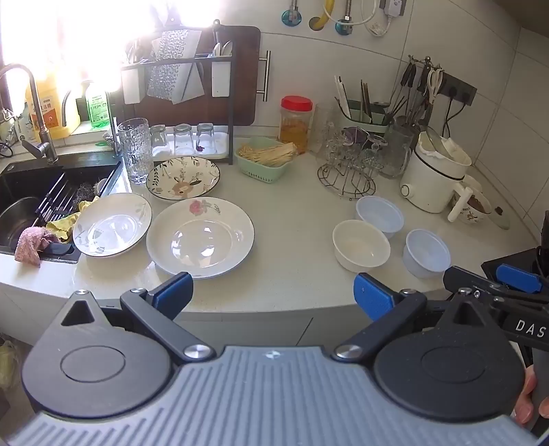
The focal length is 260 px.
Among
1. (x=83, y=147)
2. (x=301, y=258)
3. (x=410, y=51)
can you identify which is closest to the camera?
(x=301, y=258)

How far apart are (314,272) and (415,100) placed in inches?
26.17

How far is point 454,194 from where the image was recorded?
0.629 metres

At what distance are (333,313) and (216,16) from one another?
77.5 centimetres

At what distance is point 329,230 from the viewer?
54.6 cm

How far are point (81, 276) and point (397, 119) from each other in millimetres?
971

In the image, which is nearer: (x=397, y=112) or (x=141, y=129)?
(x=141, y=129)

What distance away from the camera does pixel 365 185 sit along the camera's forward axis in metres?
0.681

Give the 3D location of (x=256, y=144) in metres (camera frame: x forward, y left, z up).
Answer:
(0.687, 0.049, 0.195)

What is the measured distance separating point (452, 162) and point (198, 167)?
2.143ft

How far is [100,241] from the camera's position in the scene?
442 millimetres

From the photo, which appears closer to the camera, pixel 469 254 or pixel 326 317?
pixel 326 317

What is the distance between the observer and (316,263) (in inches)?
18.74

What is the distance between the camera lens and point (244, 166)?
0.627m

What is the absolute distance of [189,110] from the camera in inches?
25.62

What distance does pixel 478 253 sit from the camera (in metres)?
0.539

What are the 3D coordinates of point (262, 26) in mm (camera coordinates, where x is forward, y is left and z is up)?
(575, 32, 524)
